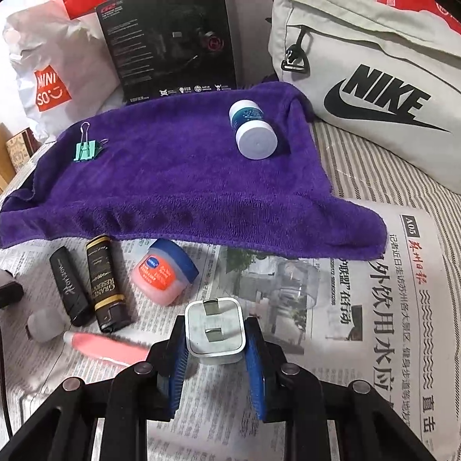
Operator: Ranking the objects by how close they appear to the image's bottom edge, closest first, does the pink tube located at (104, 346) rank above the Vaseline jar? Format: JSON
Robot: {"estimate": "yes"}
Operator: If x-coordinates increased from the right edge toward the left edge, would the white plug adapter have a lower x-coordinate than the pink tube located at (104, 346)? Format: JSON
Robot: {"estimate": "yes"}
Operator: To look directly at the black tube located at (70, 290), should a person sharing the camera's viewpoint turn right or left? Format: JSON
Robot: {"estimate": "left"}
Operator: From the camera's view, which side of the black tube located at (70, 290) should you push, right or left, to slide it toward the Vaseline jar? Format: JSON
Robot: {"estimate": "left"}
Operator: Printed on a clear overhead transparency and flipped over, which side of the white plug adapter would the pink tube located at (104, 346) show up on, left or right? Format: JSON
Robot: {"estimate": "right"}
